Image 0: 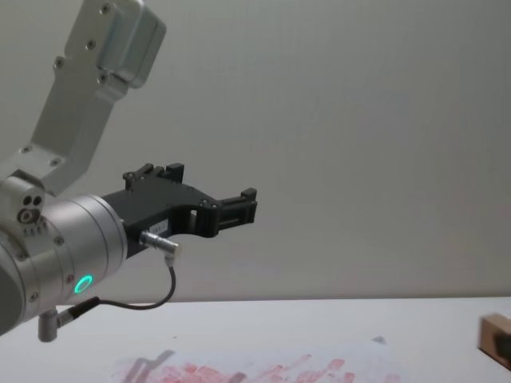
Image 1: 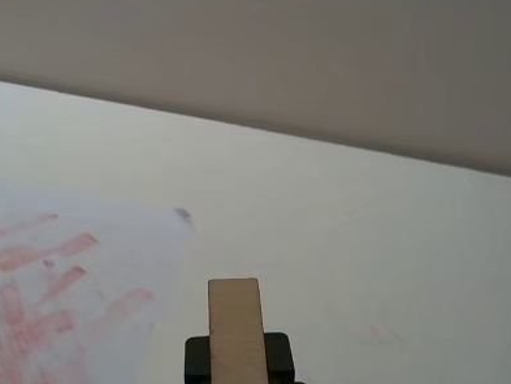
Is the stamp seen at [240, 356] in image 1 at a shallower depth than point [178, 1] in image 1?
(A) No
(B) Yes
B
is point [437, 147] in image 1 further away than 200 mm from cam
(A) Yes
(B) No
A
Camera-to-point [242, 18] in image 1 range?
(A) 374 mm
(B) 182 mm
A
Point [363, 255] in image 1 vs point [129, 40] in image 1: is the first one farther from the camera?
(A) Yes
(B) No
B
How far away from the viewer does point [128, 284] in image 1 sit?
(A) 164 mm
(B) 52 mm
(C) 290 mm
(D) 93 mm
C
